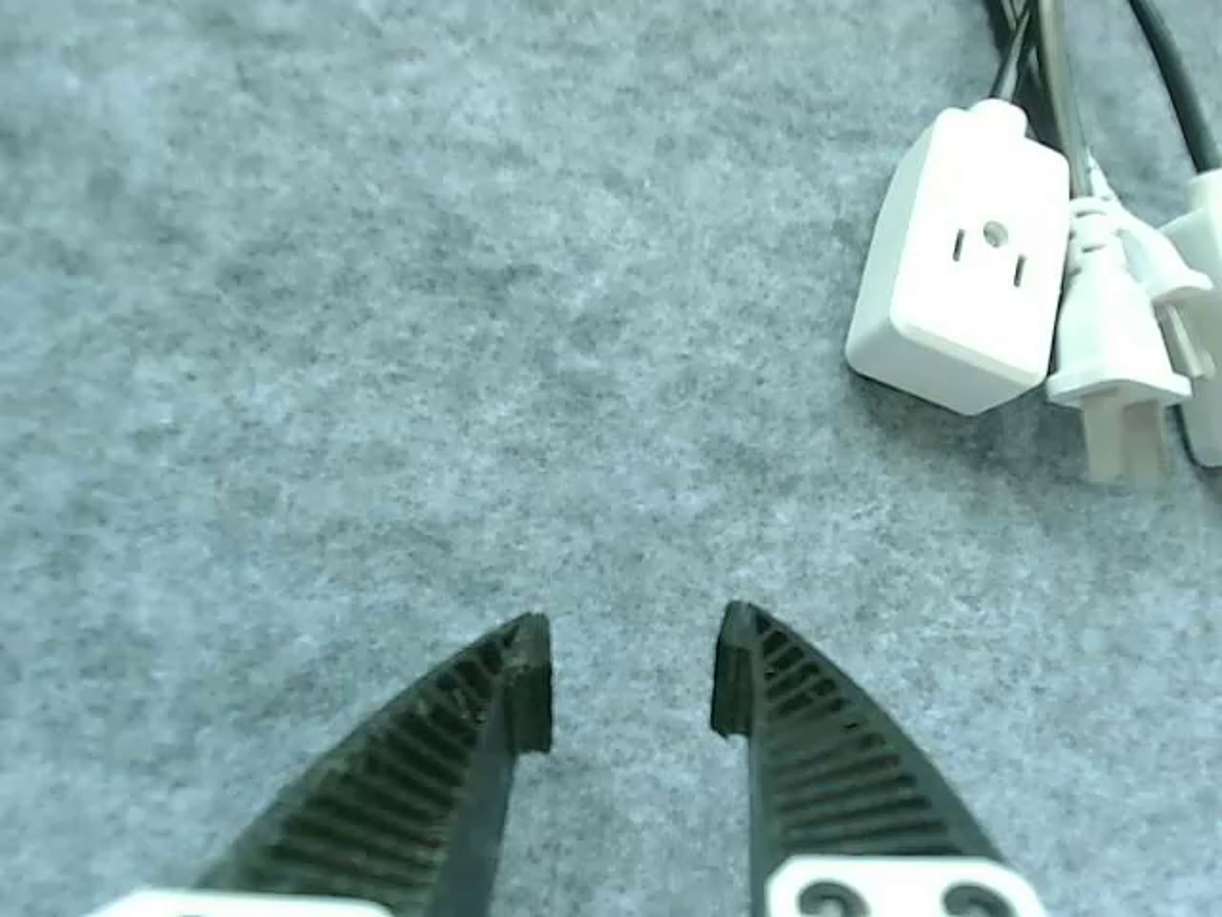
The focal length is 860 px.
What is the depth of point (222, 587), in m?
0.131
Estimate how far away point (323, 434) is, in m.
0.138
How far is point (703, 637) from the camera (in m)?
0.145
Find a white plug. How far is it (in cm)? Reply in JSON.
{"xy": [951, 325], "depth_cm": 14.2}
